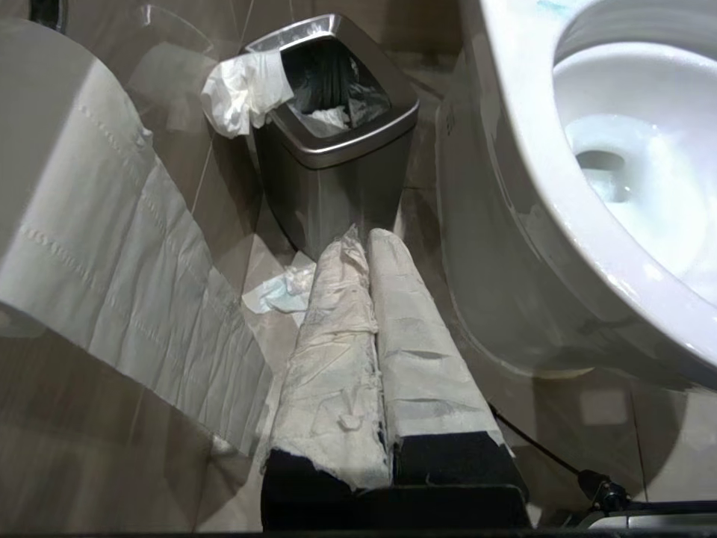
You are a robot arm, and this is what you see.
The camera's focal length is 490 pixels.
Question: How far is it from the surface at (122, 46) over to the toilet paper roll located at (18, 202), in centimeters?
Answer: approx 31.1 cm

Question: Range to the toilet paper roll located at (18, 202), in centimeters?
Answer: About 15.1 cm.

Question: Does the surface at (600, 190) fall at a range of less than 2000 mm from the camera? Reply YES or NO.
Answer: YES

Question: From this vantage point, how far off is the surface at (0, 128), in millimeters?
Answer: That's 155 mm.

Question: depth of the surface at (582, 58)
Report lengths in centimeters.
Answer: Estimated at 57.8 cm.

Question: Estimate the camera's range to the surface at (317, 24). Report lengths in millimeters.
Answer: About 678 mm from the camera.

